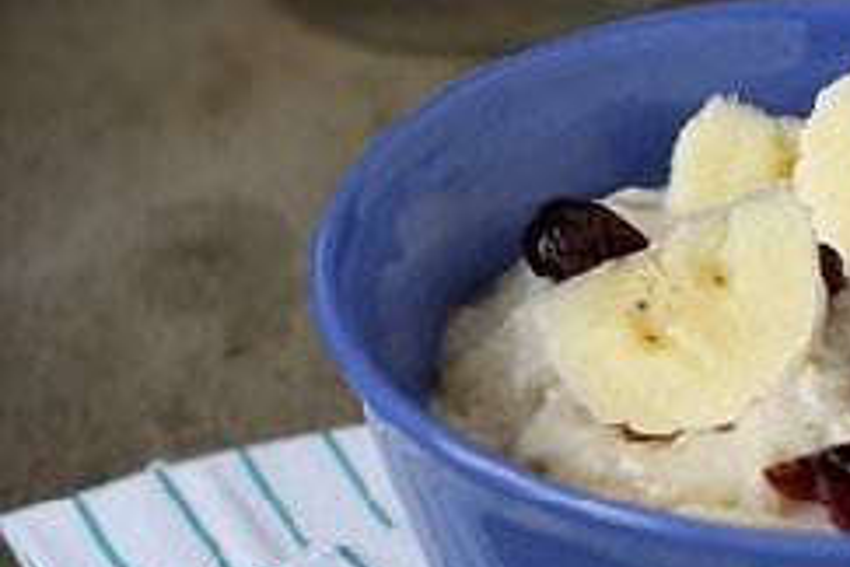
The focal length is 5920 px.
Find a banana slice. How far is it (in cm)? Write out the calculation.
Location: (690, 320)
Edges: (564, 386), (813, 253)
Apparent size = √((813 − 564)² + (386 − 253)²) = 282 px
Real size ≈ 3.1 cm
Depth = focal length × real size ÷ apparent size = 5920 × 3.1 ÷ 282 = 65.1 cm
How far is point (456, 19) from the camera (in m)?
0.87
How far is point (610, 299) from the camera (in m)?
0.65
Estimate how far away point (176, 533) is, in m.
0.71
